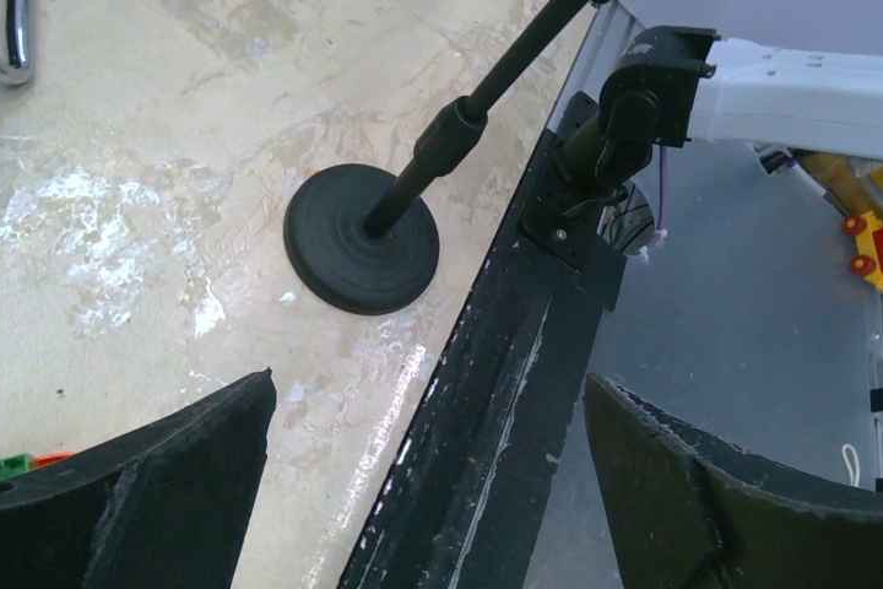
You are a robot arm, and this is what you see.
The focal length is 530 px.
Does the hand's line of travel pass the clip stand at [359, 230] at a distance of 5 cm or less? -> No.
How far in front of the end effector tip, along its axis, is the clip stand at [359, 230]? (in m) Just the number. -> 0.187
